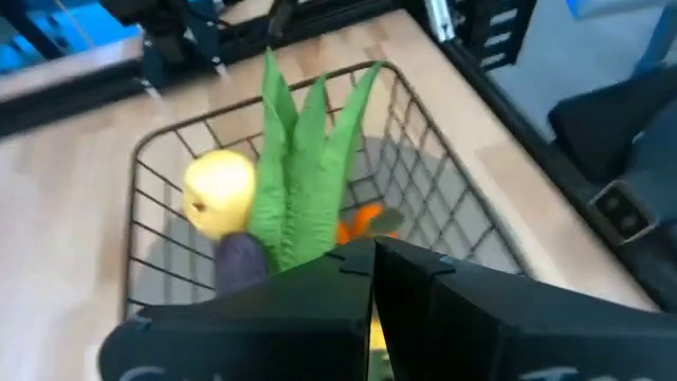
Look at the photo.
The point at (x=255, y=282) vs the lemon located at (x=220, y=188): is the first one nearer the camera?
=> yes
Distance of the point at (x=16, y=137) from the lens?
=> approx. 58.6 cm
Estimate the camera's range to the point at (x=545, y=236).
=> approx. 32.9 cm
